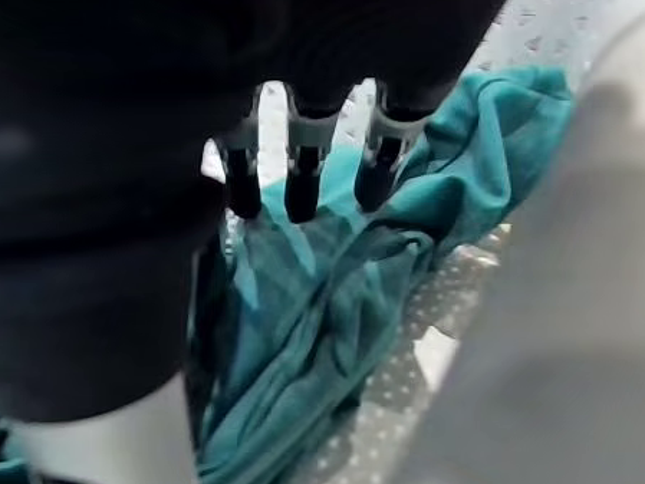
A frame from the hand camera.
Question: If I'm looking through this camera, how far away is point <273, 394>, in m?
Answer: 0.126 meters

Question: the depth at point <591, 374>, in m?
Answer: 0.090 meters

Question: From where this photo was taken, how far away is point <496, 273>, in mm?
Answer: 131 millimeters

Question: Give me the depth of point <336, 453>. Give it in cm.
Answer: 12.7 centimeters

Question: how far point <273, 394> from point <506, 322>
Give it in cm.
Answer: 6.7 centimeters

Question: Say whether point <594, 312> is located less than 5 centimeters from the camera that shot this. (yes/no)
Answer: No

